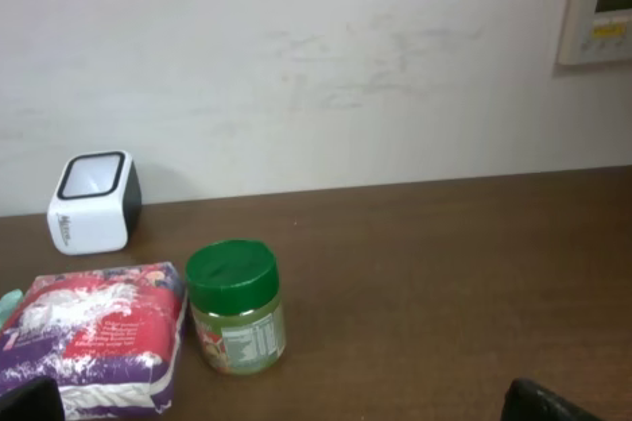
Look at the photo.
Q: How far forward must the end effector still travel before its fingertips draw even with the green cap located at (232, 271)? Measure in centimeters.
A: 19.6 centimeters
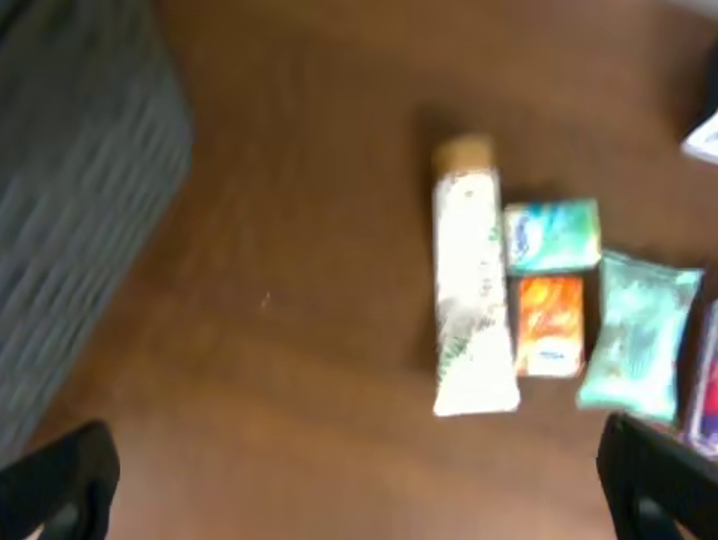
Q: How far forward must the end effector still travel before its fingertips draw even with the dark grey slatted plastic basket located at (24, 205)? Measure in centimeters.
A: 13.7 centimeters
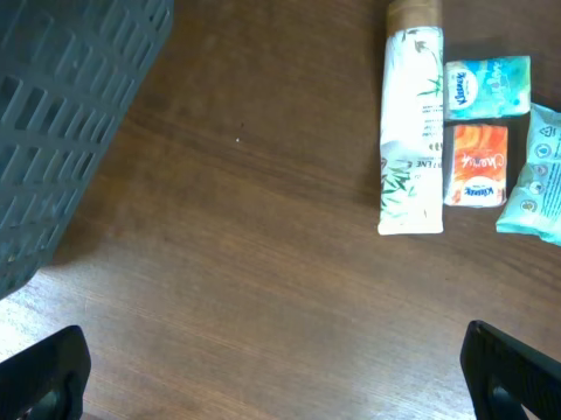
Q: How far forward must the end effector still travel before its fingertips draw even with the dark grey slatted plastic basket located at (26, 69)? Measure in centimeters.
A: 14.0 centimeters
